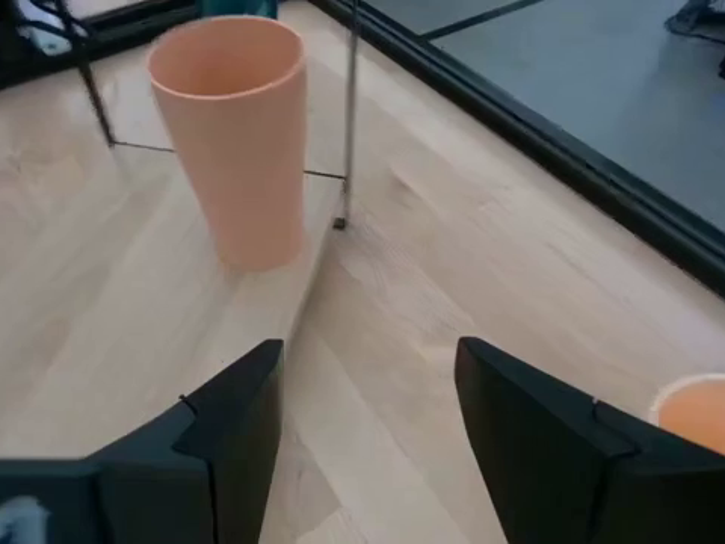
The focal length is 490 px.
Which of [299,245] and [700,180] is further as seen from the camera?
[700,180]

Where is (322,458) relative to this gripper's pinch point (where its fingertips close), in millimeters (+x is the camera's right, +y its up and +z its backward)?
(-25, -89, -171)

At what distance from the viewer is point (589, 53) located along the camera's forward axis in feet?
7.147

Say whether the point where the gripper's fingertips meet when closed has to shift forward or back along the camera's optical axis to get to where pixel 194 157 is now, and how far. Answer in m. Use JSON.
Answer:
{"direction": "forward", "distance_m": 0.128}

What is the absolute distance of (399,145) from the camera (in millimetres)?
458

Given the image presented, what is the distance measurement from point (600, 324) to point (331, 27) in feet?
1.515

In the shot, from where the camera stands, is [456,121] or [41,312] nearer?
[41,312]

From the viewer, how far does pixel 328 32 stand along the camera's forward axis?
587 mm

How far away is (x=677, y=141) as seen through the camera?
5.939 feet

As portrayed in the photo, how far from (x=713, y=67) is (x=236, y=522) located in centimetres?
265.6

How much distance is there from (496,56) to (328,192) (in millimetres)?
2073

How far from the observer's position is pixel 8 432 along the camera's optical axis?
0.780 feet

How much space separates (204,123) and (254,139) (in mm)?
24

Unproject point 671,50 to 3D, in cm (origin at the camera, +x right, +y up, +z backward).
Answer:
(131.0, 94.4, -219.1)

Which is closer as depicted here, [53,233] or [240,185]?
[240,185]

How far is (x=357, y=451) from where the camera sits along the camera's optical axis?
0.284 metres

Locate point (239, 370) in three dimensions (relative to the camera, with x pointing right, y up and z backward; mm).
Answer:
(-21, -17, -83)

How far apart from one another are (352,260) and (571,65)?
6.957 feet

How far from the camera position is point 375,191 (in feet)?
1.373

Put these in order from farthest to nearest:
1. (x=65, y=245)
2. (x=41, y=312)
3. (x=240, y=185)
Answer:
(x=65, y=245) > (x=41, y=312) > (x=240, y=185)

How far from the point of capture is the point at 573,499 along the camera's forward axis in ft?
0.219

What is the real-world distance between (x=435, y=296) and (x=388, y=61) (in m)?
0.317

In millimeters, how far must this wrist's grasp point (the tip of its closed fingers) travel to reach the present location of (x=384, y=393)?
205

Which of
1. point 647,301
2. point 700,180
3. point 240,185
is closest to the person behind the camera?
point 240,185

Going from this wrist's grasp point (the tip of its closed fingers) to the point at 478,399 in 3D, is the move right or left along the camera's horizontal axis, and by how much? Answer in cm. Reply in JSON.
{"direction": "right", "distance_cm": 2.0}

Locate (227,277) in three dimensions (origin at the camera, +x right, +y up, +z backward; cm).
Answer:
(-8.6, -0.3, -30.5)

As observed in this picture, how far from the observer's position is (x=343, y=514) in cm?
26.3
